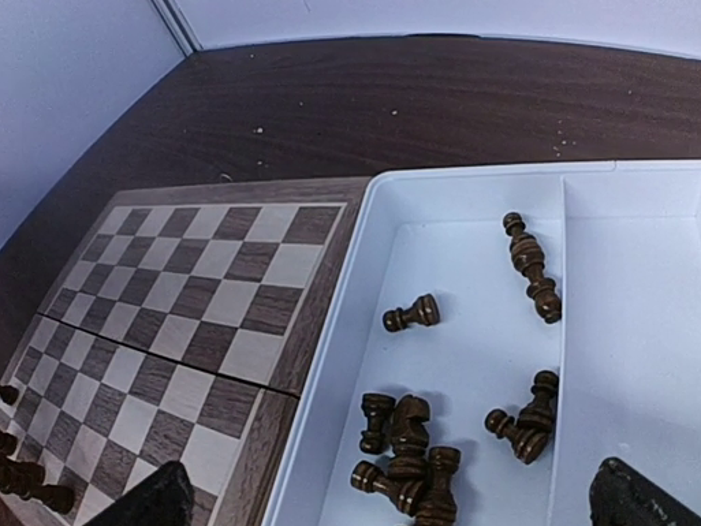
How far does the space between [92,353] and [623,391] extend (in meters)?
0.32

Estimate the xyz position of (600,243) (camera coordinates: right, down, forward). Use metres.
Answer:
(0.131, -0.009, 0.220)

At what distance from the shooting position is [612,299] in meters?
0.20

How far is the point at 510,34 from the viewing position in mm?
397

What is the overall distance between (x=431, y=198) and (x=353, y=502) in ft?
0.54

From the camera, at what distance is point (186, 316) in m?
0.27

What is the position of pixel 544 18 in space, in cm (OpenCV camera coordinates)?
(18.3, -23.5, 37.4)

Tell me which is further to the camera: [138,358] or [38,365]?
[38,365]

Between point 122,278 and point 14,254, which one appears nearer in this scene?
point 122,278

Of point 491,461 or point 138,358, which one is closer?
point 491,461

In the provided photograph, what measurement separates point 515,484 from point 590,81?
0.979 feet

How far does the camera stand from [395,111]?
1.205 ft

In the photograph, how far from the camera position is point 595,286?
20.7 centimetres

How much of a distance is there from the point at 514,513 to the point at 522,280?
0.12m

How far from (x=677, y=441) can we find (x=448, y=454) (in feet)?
0.32

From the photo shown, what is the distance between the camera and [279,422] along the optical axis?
0.20 meters

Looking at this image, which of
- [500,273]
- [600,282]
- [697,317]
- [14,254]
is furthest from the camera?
[14,254]

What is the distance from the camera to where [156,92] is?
2.110 ft

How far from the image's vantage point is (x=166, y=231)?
33.6cm

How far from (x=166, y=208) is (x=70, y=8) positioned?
497 mm

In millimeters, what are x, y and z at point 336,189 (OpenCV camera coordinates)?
(-9, -47, 291)

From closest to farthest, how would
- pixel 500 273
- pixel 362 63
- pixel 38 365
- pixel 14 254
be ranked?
pixel 500 273
pixel 38 365
pixel 362 63
pixel 14 254

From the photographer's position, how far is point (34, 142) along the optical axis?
22.80 inches
